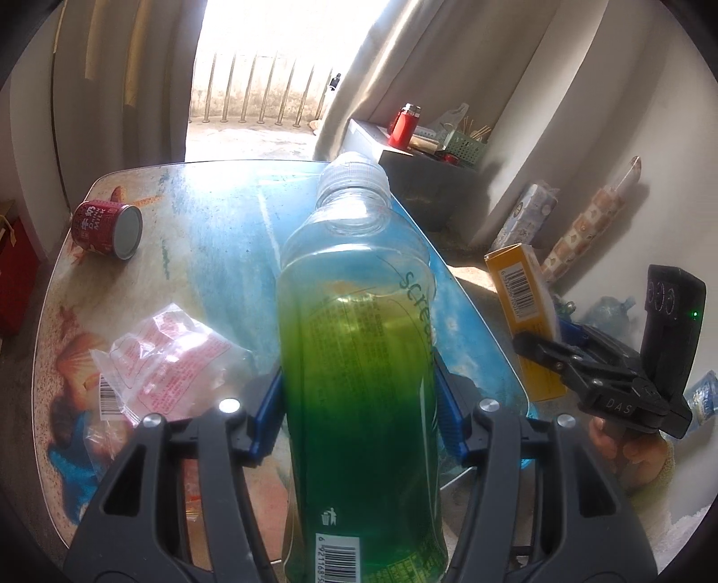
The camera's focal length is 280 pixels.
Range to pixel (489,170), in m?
The depth is 1.25 m.
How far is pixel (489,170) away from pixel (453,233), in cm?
Roughly 42 cm in a straight line.
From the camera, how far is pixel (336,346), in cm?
About 9 cm from the camera.
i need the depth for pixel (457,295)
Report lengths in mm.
The camera is 397 mm from pixel (457,295).
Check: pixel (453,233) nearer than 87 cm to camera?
no
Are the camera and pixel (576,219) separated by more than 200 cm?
no
